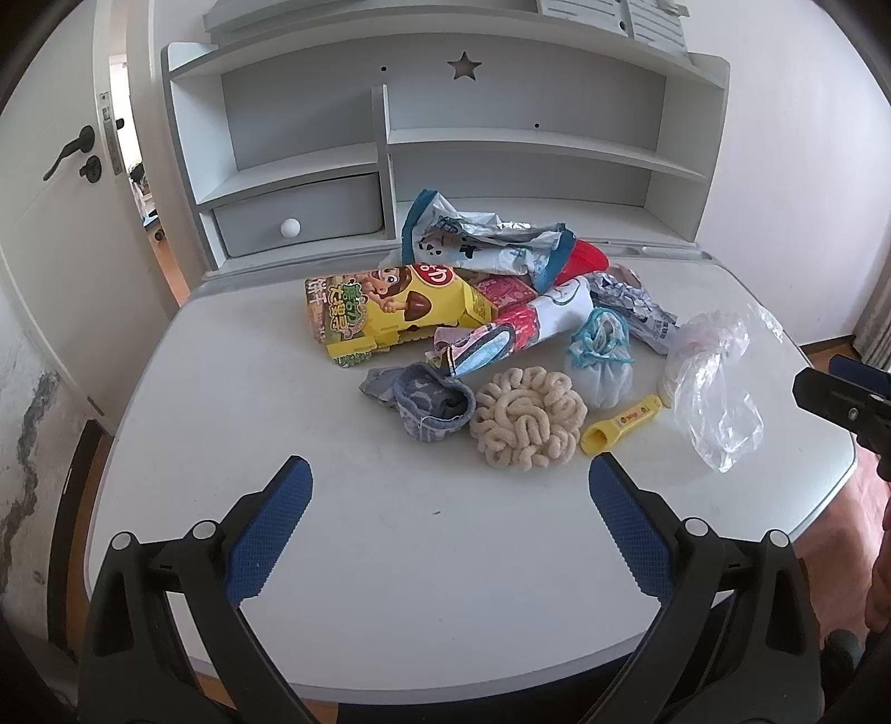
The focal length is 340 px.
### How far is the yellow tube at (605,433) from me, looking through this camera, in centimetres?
20.8 centimetres.

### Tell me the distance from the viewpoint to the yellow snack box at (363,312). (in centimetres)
26.1 centimetres.

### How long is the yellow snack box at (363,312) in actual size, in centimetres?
14.5 centimetres.

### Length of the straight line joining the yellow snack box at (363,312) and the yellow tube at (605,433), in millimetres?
198 millimetres.

